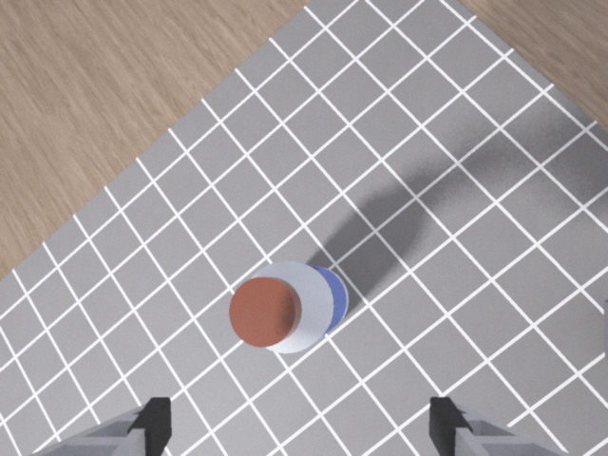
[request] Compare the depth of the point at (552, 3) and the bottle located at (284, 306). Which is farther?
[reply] The point at (552, 3).
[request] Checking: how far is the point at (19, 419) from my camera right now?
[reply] 13.3 in.
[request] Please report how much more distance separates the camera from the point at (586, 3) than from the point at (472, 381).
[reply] 35.9 in.
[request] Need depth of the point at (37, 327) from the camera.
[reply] 13.6 in.
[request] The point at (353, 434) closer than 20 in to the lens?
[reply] Yes.
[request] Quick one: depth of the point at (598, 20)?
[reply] 45.9 in.
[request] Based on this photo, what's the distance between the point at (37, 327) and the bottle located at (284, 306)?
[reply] 11.3 in.
